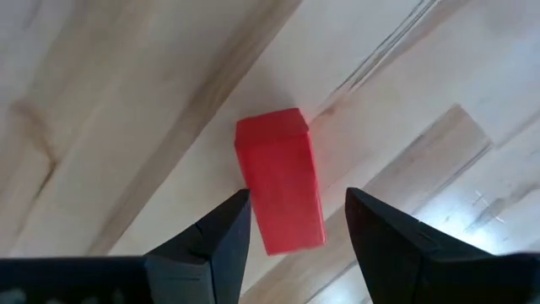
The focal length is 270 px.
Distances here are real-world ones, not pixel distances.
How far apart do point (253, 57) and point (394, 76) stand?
66 millimetres

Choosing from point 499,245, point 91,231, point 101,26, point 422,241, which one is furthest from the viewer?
point 499,245

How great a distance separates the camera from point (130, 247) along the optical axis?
0.528 ft

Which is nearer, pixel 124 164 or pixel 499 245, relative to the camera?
pixel 124 164

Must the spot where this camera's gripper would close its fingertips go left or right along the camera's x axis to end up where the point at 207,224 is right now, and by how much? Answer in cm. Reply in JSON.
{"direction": "left", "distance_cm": 2.9}

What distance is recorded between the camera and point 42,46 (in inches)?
4.33

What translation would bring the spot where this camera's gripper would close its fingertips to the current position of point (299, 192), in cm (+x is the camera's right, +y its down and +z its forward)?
(0.0, -0.2, 0.4)

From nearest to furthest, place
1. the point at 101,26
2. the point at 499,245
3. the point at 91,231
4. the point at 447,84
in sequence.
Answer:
1. the point at 101,26
2. the point at 447,84
3. the point at 91,231
4. the point at 499,245

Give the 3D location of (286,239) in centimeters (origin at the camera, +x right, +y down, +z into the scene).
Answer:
(0.6, 3.9, 12.5)

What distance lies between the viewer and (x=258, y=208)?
0.380ft

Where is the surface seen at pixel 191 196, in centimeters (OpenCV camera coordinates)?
(-4.5, 2.3, 14.8)

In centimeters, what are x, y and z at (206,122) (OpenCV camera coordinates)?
(-3.2, -1.5, 13.0)

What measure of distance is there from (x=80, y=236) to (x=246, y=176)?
0.381ft

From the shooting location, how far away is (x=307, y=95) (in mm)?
127

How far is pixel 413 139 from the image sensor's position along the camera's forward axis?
14.2 cm

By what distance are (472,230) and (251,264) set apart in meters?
0.145

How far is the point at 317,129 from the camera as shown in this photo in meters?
0.135

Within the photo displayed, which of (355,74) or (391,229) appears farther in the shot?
(355,74)

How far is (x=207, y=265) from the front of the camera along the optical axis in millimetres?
56

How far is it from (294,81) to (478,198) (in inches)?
5.32

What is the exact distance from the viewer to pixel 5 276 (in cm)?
3.6

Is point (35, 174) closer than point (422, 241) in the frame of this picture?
No

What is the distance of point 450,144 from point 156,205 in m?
0.162

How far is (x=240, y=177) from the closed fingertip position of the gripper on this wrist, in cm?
4.6

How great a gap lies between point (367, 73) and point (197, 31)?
0.252 feet

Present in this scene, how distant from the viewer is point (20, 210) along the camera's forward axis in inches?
5.64

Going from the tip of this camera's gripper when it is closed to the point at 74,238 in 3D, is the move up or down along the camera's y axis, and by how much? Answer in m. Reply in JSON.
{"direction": "down", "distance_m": 0.030}
